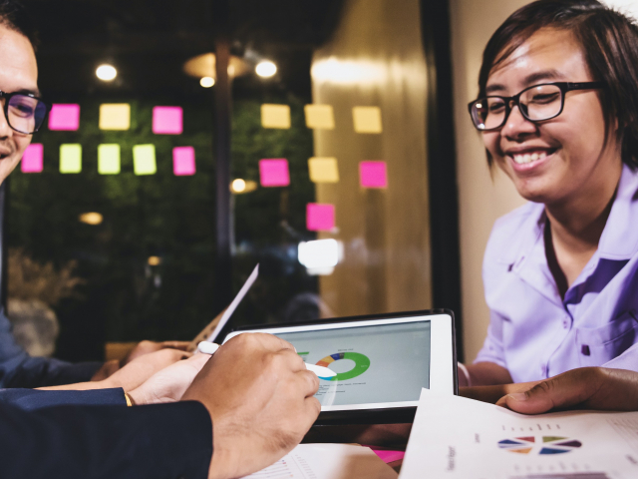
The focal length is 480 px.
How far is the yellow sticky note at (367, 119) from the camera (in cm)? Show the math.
Edge pixels: (353, 119), (381, 119)
Real span ≈ 13.8 cm
Span in pixels = 381 - 353 = 28 px
Depth = focal length * real span / span in pixels = 480 * 13.8 / 28 = 236.6 cm
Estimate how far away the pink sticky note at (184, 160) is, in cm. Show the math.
Edge pixels: (184, 146), (184, 175)
Real span ≈ 15.2 cm
Span in pixels = 175 - 146 = 29 px
Depth = focal length * real span / span in pixels = 480 * 15.2 / 29 = 251.6 cm
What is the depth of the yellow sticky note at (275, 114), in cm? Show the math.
Edge pixels: (260, 116), (290, 116)
Real span ≈ 14.5 cm
Span in pixels = 290 - 260 = 30 px
Depth = focal length * real span / span in pixels = 480 * 14.5 / 30 = 232.0 cm
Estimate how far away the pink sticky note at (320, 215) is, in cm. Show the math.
Edge pixels: (306, 217), (334, 217)
Real span ≈ 14.1 cm
Span in pixels = 334 - 306 = 28 px
Depth = focal length * real span / span in pixels = 480 * 14.1 / 28 = 241.7 cm
